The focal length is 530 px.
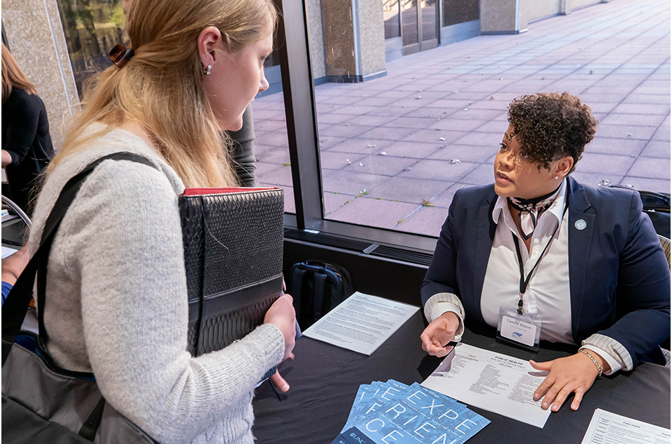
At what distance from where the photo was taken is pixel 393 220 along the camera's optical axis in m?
3.06

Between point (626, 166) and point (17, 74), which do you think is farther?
point (17, 74)

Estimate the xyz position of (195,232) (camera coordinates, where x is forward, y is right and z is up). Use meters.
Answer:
(0.78, -0.21, -0.01)

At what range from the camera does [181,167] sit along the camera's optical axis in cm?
86

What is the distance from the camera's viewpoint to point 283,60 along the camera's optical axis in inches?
113

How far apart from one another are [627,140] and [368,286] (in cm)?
140

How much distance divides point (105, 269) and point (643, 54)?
2.38 metres

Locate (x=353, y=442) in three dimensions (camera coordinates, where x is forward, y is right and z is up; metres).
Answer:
(1.27, 0.04, -0.53)

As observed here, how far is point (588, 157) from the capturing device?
2502 mm

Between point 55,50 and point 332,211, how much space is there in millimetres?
3014

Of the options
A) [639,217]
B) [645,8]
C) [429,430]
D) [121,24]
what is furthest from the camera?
[121,24]

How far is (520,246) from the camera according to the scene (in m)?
1.62

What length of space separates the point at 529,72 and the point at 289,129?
4.27ft

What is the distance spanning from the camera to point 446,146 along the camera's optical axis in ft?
9.62

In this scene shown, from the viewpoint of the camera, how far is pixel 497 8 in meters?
2.61

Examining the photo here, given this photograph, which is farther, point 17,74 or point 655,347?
point 17,74

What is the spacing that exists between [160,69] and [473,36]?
7.34ft

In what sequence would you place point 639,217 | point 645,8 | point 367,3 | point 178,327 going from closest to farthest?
point 178,327 → point 639,217 → point 645,8 → point 367,3

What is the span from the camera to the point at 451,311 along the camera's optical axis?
167 cm

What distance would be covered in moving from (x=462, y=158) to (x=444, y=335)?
1458 mm

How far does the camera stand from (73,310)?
2.56ft

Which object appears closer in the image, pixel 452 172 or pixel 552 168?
pixel 552 168

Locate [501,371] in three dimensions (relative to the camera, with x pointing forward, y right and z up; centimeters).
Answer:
(149, 47, -42)
